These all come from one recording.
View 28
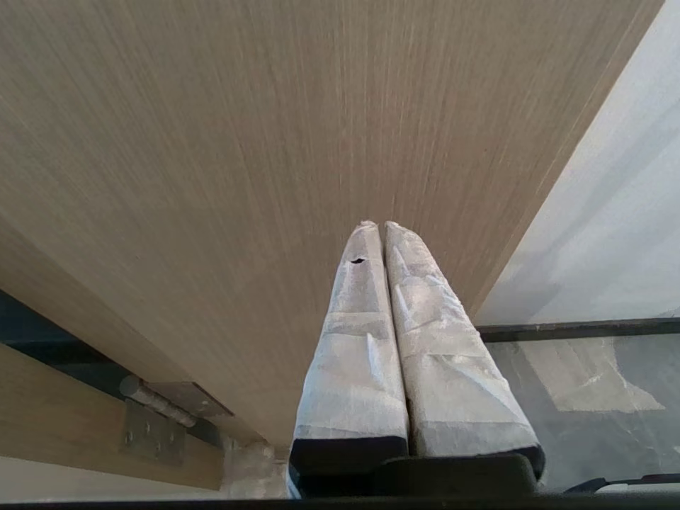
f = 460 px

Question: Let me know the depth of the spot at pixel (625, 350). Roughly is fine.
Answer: 29 inches.

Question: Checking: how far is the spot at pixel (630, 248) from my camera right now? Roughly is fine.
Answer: 21 inches.

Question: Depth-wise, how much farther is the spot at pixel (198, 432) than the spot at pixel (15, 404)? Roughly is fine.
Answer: 12 inches.

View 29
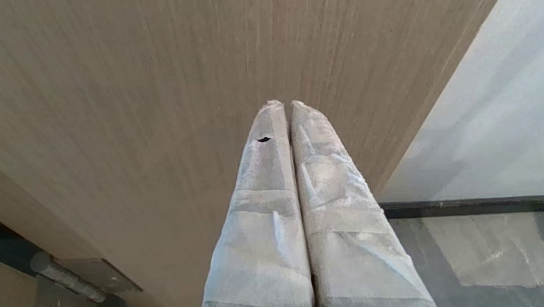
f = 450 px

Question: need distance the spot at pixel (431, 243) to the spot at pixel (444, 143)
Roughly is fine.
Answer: 10 inches.

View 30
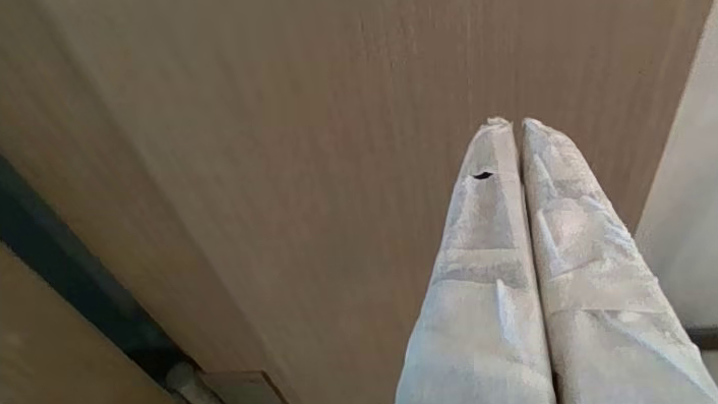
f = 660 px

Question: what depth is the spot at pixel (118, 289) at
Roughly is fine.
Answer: 15 inches.

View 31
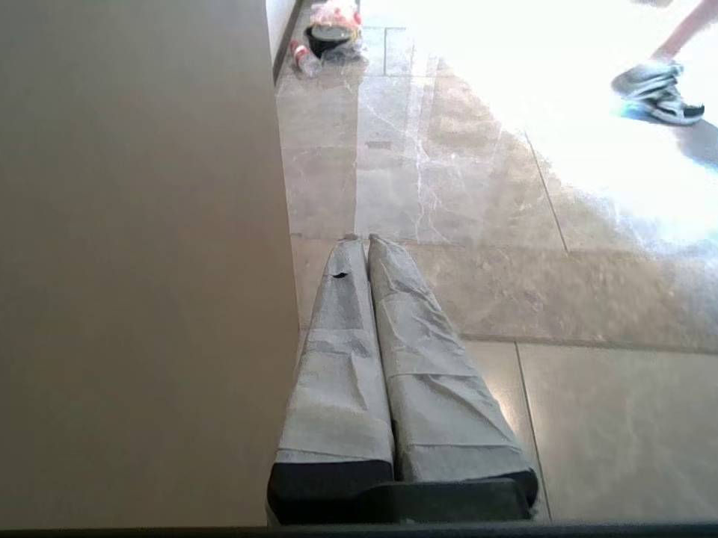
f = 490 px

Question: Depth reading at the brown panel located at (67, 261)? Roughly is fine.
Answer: 7 inches.

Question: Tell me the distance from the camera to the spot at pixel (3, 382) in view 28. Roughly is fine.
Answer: 10 inches.

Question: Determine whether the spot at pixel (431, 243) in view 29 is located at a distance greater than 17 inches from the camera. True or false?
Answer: True.

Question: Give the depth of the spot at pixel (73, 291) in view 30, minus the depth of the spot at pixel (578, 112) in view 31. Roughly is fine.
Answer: -45 inches.

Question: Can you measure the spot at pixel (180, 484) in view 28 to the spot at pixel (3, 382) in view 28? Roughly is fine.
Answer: 12 inches.

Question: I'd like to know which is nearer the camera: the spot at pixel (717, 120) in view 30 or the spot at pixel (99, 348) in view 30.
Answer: The spot at pixel (99, 348) in view 30.

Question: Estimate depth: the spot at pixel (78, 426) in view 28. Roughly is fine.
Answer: 13 inches.

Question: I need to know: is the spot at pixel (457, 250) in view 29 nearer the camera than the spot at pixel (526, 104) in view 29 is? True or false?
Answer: False.

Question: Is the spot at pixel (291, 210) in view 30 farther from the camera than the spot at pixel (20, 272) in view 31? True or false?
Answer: True.

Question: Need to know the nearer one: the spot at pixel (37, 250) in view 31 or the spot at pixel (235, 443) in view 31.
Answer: The spot at pixel (37, 250) in view 31.

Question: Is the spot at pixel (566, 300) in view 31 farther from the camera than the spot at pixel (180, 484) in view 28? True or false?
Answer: True.

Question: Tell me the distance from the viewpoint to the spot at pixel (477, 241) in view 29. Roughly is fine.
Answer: 30 inches.

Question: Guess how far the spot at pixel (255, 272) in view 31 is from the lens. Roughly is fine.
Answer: 21 inches.

